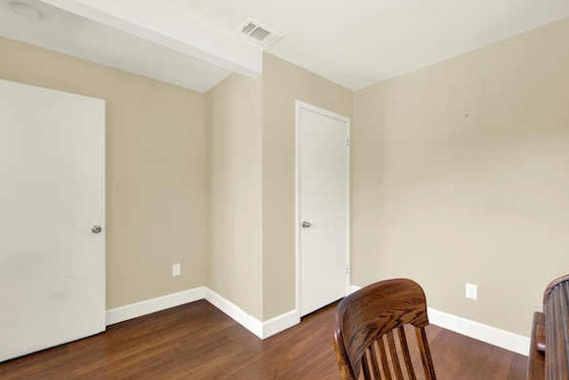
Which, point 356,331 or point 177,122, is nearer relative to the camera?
point 356,331

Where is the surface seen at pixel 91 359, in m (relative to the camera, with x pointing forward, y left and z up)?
(1.87, 1.40, -1.23)

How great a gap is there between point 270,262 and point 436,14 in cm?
219

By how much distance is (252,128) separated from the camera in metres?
2.26

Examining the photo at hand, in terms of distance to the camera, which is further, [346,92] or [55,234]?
[346,92]

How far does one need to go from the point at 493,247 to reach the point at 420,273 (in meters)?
0.63

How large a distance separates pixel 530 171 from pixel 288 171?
5.98 feet

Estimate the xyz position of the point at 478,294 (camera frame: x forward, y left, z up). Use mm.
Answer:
(2040, -1575, -847)

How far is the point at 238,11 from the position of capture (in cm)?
172

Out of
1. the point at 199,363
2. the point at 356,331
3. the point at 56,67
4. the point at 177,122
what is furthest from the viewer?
the point at 177,122

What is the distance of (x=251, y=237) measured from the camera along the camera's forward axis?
228 centimetres

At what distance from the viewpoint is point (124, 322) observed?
2.41 metres

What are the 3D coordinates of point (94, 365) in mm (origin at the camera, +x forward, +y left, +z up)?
(1807, 1331, -1237)

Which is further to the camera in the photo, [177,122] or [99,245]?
[177,122]

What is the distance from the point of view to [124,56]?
2245mm

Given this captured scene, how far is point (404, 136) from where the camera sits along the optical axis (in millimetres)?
2500

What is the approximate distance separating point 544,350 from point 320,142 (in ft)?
7.14

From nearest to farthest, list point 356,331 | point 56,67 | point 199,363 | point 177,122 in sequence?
point 356,331
point 199,363
point 56,67
point 177,122

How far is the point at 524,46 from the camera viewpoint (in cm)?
187

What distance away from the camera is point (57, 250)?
2.04 meters

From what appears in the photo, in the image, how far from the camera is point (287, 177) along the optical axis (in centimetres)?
233

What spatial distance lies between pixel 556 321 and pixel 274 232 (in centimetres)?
175

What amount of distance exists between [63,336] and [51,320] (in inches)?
6.3
